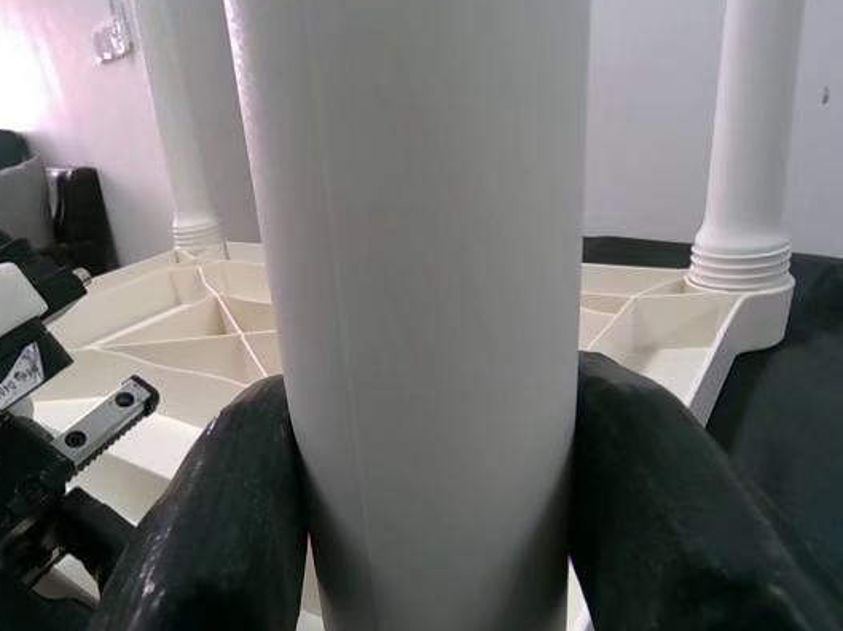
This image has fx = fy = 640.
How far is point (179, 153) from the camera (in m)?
0.566
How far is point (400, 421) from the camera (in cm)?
6.5
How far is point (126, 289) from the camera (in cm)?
55.8
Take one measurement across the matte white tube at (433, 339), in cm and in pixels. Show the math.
Physical size ≈ 3.1 cm
Edges: (281, 339), (576, 339)
Size in pixels = 576 − 281 = 295 px
